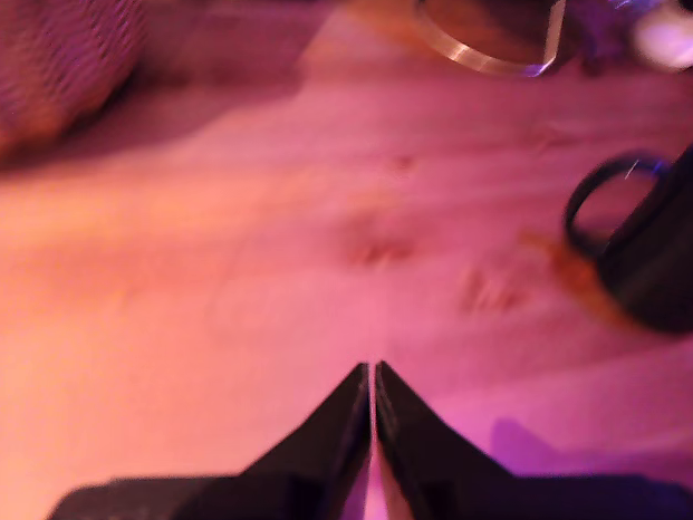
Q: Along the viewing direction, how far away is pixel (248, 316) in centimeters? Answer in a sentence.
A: Along the camera's viewing axis, pixel (248, 316) is 28.1cm out.
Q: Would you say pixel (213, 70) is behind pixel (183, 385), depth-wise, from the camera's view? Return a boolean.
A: True
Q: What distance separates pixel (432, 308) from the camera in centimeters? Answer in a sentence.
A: From the viewpoint of this photo, pixel (432, 308) is 30.4cm away.
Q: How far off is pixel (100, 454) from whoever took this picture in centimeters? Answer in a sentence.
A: The distance from the camera to pixel (100, 454) comes out to 22.6cm.
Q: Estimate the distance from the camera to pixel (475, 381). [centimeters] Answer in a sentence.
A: As far as I can tell, pixel (475, 381) is 27.9cm from the camera.
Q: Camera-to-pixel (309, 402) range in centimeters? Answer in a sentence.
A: Pixel (309, 402) appears at a camera distance of 25.7cm.
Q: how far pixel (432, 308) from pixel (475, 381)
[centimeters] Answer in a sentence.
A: The actual distance between pixel (432, 308) and pixel (475, 381) is close to 4.9cm.
